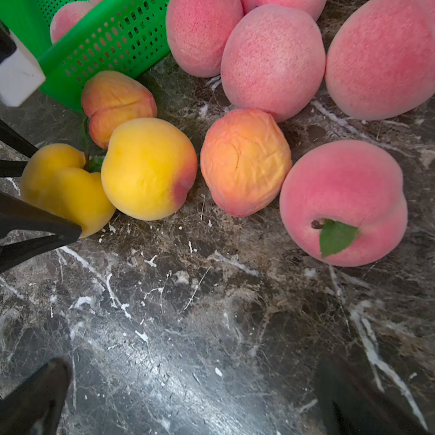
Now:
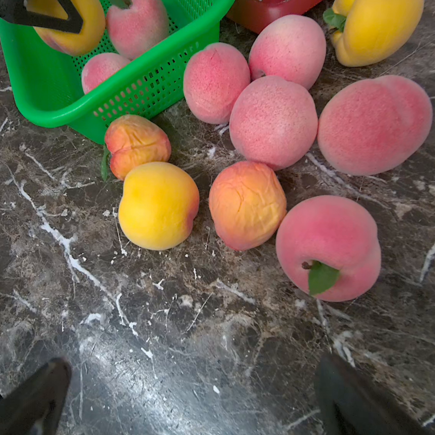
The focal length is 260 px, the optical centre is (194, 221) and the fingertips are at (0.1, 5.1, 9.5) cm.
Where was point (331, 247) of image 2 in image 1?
[347, 199]
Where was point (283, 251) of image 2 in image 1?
[288, 210]
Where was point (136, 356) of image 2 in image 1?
[130, 340]
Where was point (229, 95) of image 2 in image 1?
[218, 37]
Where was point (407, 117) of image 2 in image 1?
out of view
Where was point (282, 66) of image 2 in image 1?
out of view
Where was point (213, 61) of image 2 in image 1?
out of view
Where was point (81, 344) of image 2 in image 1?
[72, 330]
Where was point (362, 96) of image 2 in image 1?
[382, 12]
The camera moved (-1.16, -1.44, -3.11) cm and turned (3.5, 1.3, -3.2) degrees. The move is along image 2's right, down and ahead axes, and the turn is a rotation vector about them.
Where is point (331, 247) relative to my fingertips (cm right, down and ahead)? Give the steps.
Match in image 1: (347, 199)
Lens distortion: small, but non-square pixels can throw off triangulation
Depth ≈ 18.2 cm
Right of the camera = (x − centre x) × depth / focal length = (331 − 194) × 18.2 / 260 = 9.6 cm
Down from the camera = (y − centre y) × depth / focal length = (247 − 221) × 18.2 / 260 = 1.8 cm
From the fingertips = (right, down, depth) − fingertips = (9.6, 1.8, 18.2) − (0.1, 5.1, 9.5) = (9.5, -3.3, 8.7) cm
Would closing now pinch that exact spot? no
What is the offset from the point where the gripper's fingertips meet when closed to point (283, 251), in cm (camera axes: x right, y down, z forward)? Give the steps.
Match in image 1: (288, 210)
Lens distortion: small, but non-square pixels can throw off triangulation
Depth ≈ 20.9 cm
Right of the camera ≈ 7.1 cm
Down from the camera ≈ 2.2 cm
From the fingertips = (right, down, depth) − fingertips = (7.1, 2.2, 20.9) − (0.1, 5.1, 9.5) = (7.0, -2.9, 11.4) cm
Would closing now pinch that exact spot? no
